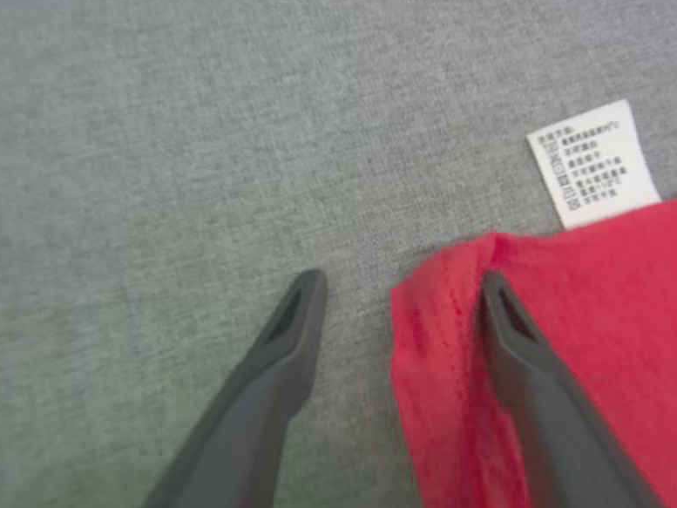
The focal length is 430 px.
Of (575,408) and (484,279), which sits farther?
(484,279)

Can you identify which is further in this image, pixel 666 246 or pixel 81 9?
pixel 81 9

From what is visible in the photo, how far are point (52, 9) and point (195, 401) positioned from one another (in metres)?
0.110

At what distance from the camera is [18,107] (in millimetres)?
115

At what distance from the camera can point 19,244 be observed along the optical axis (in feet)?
0.349

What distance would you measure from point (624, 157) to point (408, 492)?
0.304 ft

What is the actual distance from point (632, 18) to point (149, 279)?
0.139 meters

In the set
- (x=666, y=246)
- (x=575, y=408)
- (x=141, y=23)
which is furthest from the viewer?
(x=141, y=23)

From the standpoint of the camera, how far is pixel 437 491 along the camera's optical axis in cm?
8.4

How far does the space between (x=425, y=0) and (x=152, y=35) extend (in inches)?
2.81

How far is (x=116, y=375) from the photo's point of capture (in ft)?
0.319

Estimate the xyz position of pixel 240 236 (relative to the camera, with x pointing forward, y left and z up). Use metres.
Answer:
(0.101, 0.022, 0.004)

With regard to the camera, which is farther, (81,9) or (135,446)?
(81,9)

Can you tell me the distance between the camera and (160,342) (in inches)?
3.85

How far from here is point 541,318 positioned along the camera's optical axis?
92mm

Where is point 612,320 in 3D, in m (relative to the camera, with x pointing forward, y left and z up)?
(0.089, -0.062, -0.015)

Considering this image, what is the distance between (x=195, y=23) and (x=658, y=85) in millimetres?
121

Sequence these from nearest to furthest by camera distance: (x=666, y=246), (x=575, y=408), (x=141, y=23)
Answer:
1. (x=575, y=408)
2. (x=666, y=246)
3. (x=141, y=23)

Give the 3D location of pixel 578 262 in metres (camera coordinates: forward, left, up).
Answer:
(0.093, -0.056, -0.002)

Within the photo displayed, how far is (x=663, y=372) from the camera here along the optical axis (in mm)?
85

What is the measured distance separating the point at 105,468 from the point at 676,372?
0.124 metres

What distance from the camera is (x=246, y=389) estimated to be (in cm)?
7.3

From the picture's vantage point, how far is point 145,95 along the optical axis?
0.368 feet
